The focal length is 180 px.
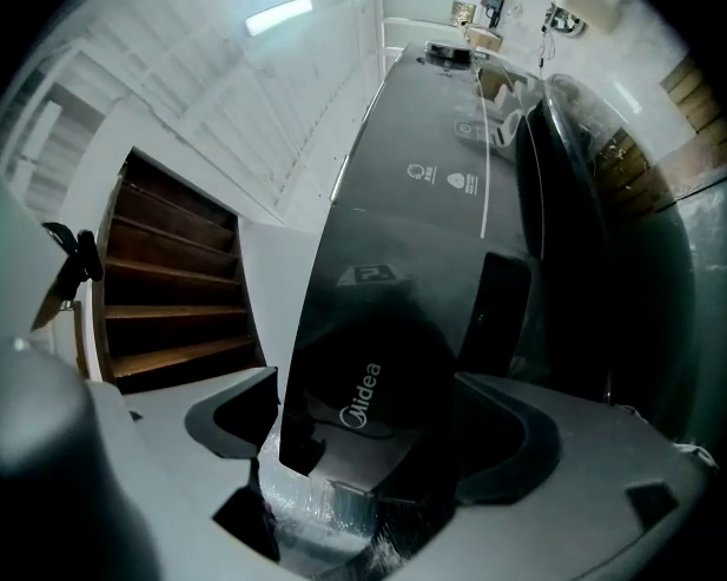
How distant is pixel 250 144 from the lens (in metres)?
1.443

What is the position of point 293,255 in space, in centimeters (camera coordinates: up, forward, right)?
(33.6, 161.2, -66.1)

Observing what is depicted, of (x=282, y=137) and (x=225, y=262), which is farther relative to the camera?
(x=282, y=137)

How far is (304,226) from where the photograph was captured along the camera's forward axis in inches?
125.58

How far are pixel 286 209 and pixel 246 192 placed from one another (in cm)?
85.0

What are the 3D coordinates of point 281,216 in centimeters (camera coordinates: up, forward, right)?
(101.3, 219.6, -112.2)

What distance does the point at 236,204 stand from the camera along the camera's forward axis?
140.9 cm

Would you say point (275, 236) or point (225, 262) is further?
point (275, 236)

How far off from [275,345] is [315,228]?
2857 millimetres

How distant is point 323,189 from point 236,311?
3.111m

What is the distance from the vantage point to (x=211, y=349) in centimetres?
99.6

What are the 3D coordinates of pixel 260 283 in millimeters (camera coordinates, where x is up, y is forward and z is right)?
(66, 1560, -977)

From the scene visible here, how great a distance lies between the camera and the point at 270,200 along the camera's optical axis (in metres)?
2.156

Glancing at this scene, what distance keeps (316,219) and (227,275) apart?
253.7 cm

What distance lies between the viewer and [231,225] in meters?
1.580

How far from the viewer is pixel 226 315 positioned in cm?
123.1

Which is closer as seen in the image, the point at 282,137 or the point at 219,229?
the point at 219,229

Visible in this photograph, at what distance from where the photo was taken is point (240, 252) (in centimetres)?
158.4

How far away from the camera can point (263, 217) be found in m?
1.848

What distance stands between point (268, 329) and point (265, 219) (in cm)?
131.6

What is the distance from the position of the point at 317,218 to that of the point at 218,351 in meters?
3.239
